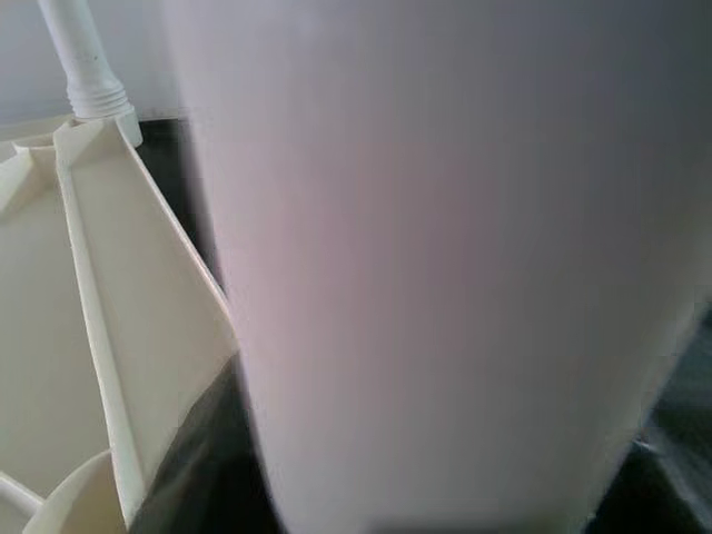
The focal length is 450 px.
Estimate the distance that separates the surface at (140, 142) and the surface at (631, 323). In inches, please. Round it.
About 19 in apart.
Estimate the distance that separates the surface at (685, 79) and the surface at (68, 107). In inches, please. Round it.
About 19 in apart.
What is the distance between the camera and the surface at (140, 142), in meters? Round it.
It's 0.45 m away.
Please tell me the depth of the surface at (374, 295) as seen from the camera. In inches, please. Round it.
Approximately 2 in.
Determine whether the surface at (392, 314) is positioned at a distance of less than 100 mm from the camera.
yes
